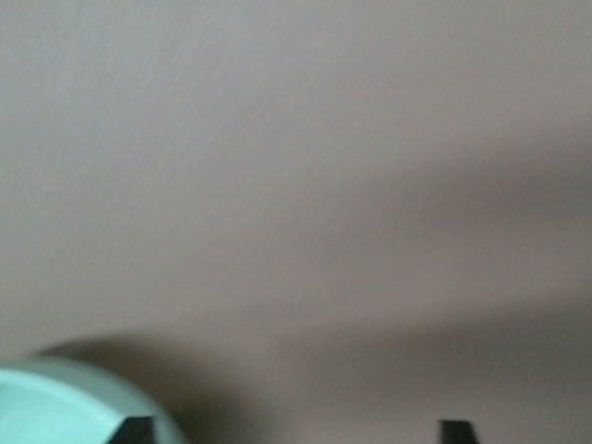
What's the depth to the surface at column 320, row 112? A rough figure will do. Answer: roughly 0.26 meters
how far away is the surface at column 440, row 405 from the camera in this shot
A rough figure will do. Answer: roughly 0.27 meters
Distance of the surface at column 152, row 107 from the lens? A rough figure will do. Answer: roughly 0.27 meters
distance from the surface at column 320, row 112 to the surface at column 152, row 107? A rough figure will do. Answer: roughly 0.07 meters
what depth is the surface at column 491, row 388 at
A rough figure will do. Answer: roughly 0.27 meters
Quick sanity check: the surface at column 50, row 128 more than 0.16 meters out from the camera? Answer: yes
